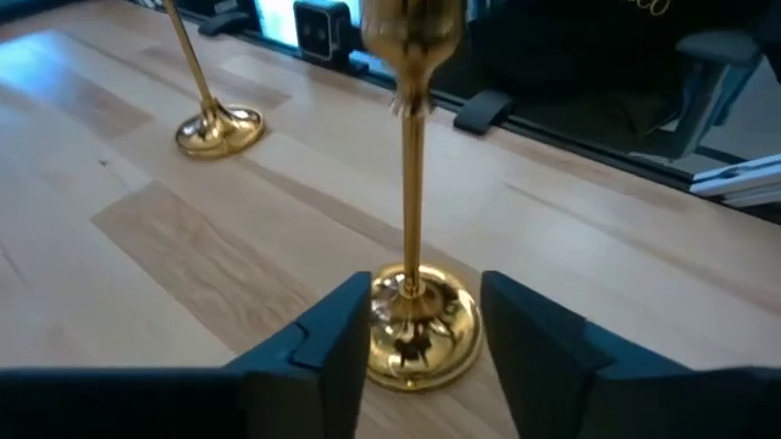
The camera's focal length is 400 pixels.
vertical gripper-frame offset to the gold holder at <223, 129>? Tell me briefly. Roughly 2 cm up.
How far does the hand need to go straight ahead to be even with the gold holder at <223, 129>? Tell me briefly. The gold holder at <223, 129>: 21 cm.
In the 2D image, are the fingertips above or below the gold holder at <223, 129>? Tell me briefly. In the 2D image, the fingertips are below the gold holder at <223, 129>.
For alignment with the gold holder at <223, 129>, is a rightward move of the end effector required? No
